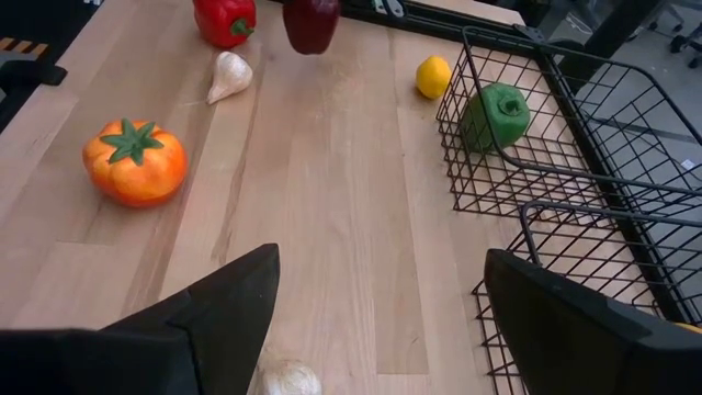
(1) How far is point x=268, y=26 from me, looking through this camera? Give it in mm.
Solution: About 545 mm.
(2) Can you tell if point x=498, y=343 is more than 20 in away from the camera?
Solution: No.
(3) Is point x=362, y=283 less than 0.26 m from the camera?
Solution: No.
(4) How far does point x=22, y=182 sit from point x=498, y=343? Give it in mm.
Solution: About 468 mm.
